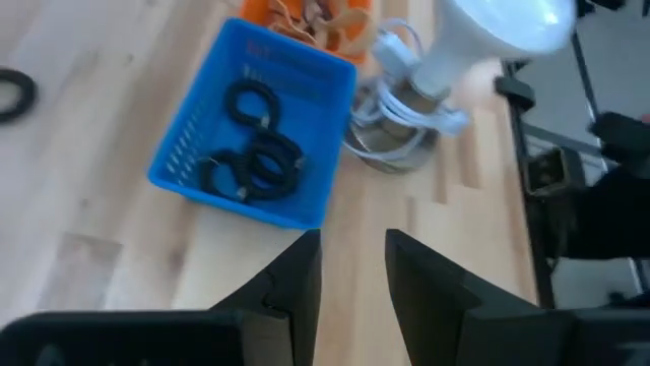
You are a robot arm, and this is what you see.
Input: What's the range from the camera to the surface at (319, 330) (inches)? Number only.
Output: 9.8
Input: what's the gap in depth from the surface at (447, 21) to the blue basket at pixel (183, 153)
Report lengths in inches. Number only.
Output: 1.4
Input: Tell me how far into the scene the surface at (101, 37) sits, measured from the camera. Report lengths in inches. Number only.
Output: 11.5
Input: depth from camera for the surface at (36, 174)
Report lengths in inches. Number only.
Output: 9.2
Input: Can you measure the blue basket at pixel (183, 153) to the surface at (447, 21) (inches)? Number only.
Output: 7.7
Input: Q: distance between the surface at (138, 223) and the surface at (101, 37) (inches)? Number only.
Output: 7.1
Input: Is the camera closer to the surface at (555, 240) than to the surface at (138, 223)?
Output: no
